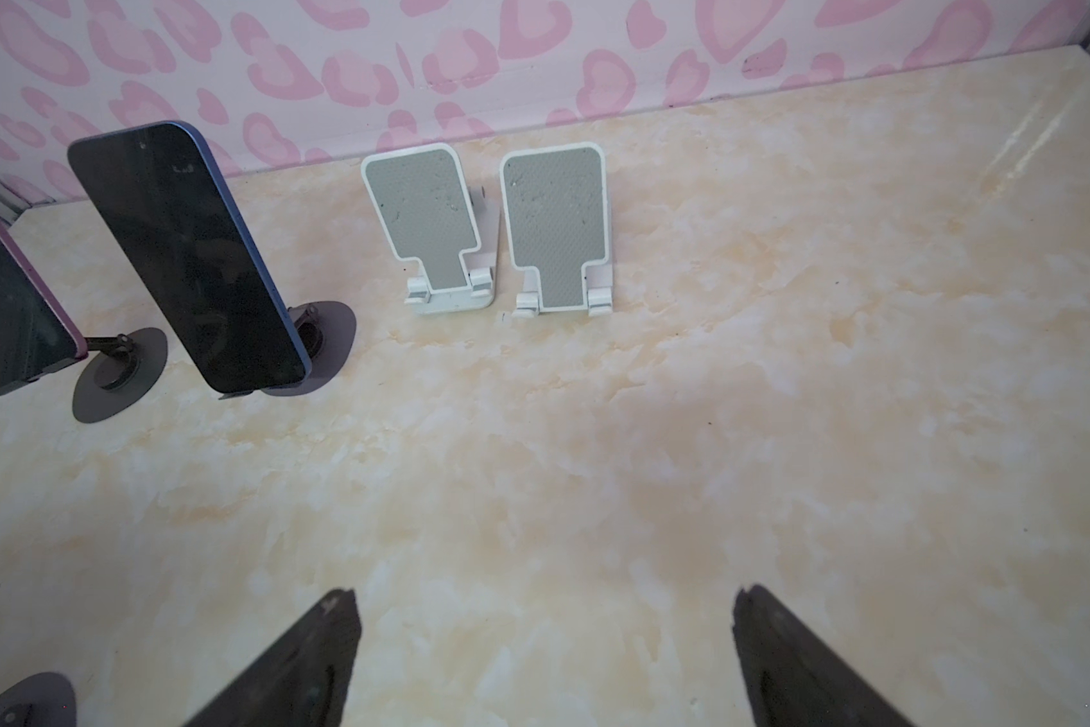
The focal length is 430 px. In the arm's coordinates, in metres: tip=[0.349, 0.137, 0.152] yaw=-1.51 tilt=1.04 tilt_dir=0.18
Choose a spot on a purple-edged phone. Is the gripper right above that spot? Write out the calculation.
Purple-edged phone: pixel (42, 341)
Going straight down, the gripper lands at: (595, 637)
Offset right in the image ~ -0.362 m
Offset up in the image ~ 0.168 m
Image right, in the arm's axes = (cos(yaw), sin(yaw)) = (cos(-1.51), sin(-1.51)) = (0.061, -0.998)
Image up, in the arm's axes = (-sin(yaw), cos(yaw)) = (0.998, 0.061)
Move = offset right * image right + offset up * image up = -0.362 * (0.061, -0.998) + 0.168 * (0.998, 0.061) = (0.146, 0.372) m
Goal = tip + move = (0.349, 0.137) + (0.146, 0.372) = (0.495, 0.509) m
Length of the move = sqrt(0.146**2 + 0.372**2) = 0.400 m
Lined up (within 0.02 m)? 0.400 >= 0.02, so no
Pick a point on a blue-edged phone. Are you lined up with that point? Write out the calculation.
Blue-edged phone: pixel (145, 170)
Going straight down, the gripper lands at: (595, 637)
Offset right in the image ~ -0.206 m
Offset up in the image ~ 0.194 m
Image right, in the arm's axes = (cos(yaw), sin(yaw)) = (cos(-1.51), sin(-1.51)) = (0.061, -0.998)
Image up, in the arm's axes = (-sin(yaw), cos(yaw)) = (0.998, 0.061)
Move = offset right * image right + offset up * image up = -0.206 * (0.061, -0.998) + 0.194 * (0.998, 0.061) = (0.181, 0.217) m
Goal = tip + move = (0.349, 0.137) + (0.181, 0.217) = (0.530, 0.354) m
Length of the move = sqrt(0.181**2 + 0.217**2) = 0.283 m
Lined up (within 0.02 m)? 0.283 >= 0.02, so no
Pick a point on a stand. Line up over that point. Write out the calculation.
Stand: pixel (119, 374)
Going straight down, the gripper lands at: (595, 637)
Offset right in the image ~ -0.379 m
Offset up in the image ~ 0.181 m
Image right, in the arm's axes = (cos(yaw), sin(yaw)) = (cos(-1.51), sin(-1.51)) = (0.061, -0.998)
Image up, in the arm's axes = (-sin(yaw), cos(yaw)) = (0.998, 0.061)
Move = offset right * image right + offset up * image up = -0.379 * (0.061, -0.998) + 0.181 * (0.998, 0.061) = (0.158, 0.389) m
Goal = tip + move = (0.349, 0.137) + (0.158, 0.389) = (0.507, 0.526) m
Length of the move = sqrt(0.158**2 + 0.389**2) = 0.420 m
Lined up already (within 0.02 m)? 0.420 >= 0.02, so no
